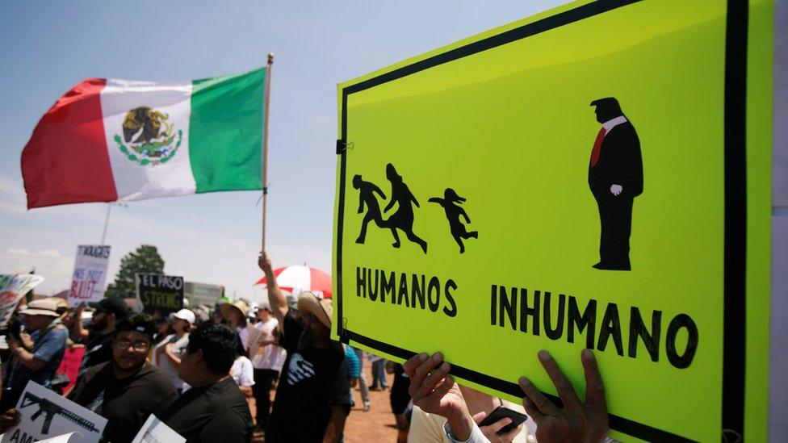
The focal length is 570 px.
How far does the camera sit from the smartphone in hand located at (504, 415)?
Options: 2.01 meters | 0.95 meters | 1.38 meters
1.38 meters
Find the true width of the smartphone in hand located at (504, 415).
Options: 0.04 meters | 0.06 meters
0.06 meters
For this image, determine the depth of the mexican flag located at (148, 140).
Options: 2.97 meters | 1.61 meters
2.97 meters
